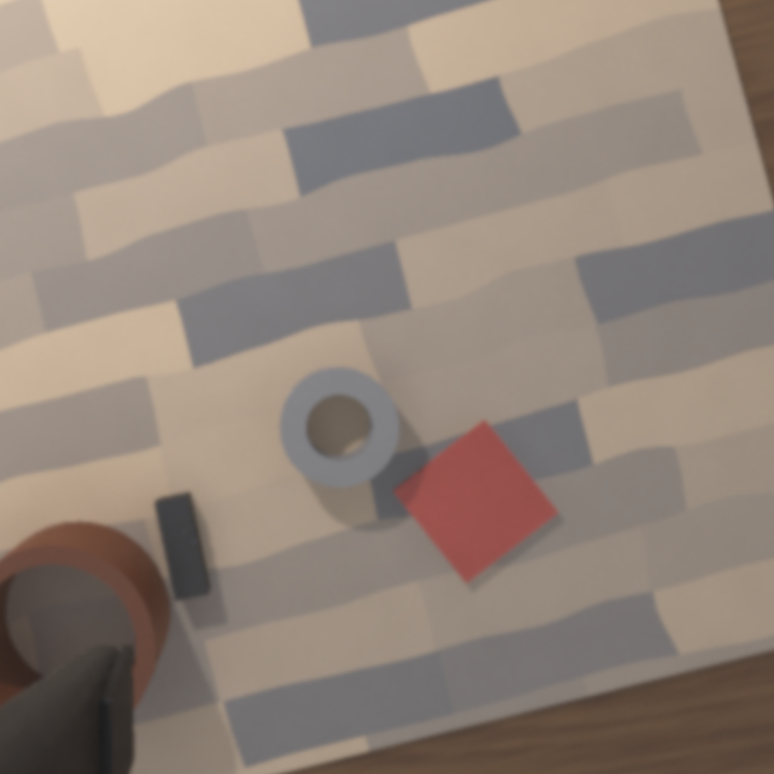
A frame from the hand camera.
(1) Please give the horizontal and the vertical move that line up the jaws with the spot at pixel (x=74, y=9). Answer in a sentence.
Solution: The end effector points straight at the spot at pixel (x=74, y=9) after shifting 128 millimetres to the left and 206 millimetres up.
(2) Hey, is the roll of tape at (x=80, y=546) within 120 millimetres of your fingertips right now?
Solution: No
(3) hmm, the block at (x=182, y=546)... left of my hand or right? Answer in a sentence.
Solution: The lateral correction needed for the block at (x=182, y=546) is to the left.
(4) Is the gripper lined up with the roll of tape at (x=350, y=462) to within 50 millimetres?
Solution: Yes
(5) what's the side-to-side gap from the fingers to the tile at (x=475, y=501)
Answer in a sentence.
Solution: The side offset from the fingertips to the tile at (x=475, y=501) works out to 73 millimetres to the right.
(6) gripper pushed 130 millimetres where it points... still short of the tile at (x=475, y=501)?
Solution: Yes
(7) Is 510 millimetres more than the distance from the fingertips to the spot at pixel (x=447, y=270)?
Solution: Yes
